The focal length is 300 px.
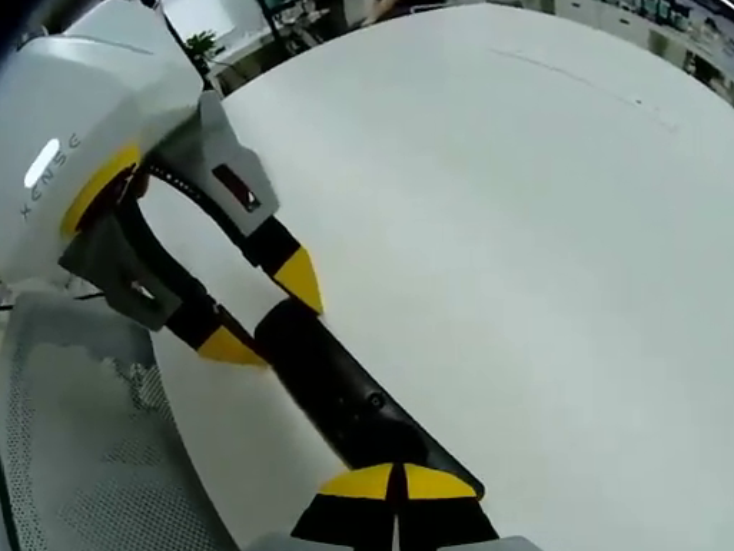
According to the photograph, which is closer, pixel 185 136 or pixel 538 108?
pixel 185 136

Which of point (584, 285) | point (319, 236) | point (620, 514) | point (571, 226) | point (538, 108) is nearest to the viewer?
point (620, 514)

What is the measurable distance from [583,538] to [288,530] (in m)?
0.160

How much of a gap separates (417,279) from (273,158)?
0.225 metres

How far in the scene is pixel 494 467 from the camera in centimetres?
11.2

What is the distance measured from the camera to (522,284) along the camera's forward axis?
0.156 meters

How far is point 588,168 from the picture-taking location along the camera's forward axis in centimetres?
18.7

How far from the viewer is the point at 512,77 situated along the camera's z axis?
11.35 inches

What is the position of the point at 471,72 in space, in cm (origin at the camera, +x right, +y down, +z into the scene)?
(12.5, -27.2, 31.3)

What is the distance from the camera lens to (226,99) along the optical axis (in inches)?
21.59

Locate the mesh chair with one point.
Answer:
(92, 468)

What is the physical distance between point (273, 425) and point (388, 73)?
0.432 meters

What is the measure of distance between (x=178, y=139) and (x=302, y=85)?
427 mm

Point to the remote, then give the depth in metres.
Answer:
[342,388], 0.142 metres

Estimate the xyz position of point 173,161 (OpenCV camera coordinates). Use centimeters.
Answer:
(-7.4, -4.7, 9.3)

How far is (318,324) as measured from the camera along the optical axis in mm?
167

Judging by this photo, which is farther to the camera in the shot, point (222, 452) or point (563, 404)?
point (222, 452)

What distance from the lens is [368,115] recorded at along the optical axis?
0.297 m

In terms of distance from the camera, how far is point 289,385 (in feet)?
0.499
